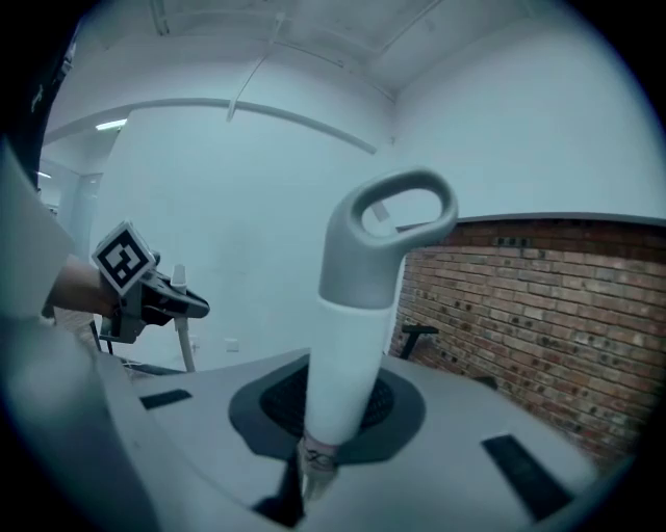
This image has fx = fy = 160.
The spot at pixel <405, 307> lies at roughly 124.0 centimeters from the camera.
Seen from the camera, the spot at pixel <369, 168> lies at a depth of 123.1 centimeters.
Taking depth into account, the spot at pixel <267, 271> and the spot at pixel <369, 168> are 119.9 centimeters apart.
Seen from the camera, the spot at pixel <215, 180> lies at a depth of 78.8 centimeters.
